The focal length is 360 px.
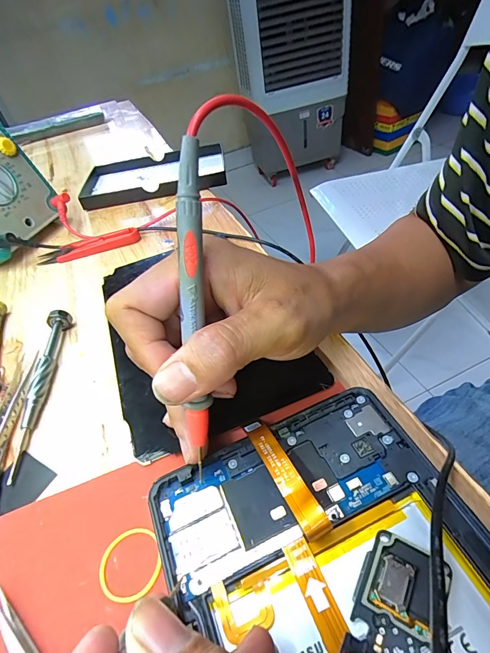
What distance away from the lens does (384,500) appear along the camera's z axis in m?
0.159

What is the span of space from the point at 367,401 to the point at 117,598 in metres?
0.144

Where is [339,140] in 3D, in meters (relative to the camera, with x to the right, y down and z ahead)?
(0.554, -1.084, 2.119)

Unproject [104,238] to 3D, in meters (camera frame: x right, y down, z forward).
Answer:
(-0.142, -0.090, 0.368)

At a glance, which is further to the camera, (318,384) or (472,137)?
(472,137)

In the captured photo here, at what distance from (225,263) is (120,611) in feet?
0.487

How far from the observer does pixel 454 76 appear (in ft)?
3.134

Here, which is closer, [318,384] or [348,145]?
[318,384]

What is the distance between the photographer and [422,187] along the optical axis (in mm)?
1025

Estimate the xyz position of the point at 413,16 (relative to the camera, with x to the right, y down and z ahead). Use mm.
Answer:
(863, -1586, 1860)

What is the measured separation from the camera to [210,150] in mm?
496

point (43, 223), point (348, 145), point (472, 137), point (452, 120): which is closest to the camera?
point (472, 137)

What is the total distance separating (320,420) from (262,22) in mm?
1930

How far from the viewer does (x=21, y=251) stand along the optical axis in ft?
1.225

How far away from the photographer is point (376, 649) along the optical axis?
12.5 centimetres

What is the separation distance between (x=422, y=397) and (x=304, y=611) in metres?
1.013

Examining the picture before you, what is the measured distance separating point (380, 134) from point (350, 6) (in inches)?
26.69

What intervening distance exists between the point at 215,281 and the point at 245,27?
1941 mm

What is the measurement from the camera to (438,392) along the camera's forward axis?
101.7 centimetres

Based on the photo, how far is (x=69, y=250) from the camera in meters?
0.365

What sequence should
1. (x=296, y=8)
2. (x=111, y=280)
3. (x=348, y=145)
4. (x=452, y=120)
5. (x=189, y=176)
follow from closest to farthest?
(x=189, y=176) < (x=111, y=280) < (x=452, y=120) < (x=296, y=8) < (x=348, y=145)

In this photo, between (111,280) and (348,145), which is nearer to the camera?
(111,280)

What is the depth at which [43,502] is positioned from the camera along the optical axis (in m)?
0.184
